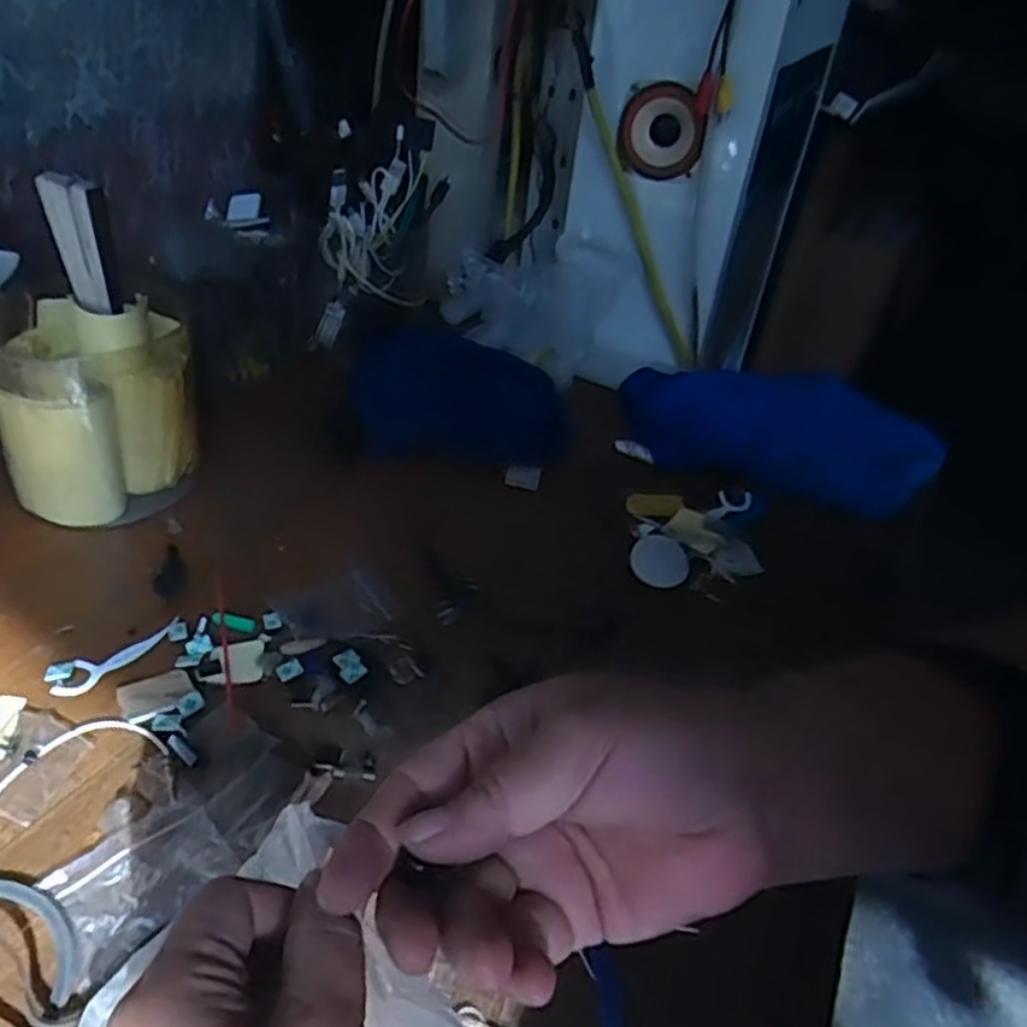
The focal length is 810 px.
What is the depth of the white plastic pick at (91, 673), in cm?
44.0
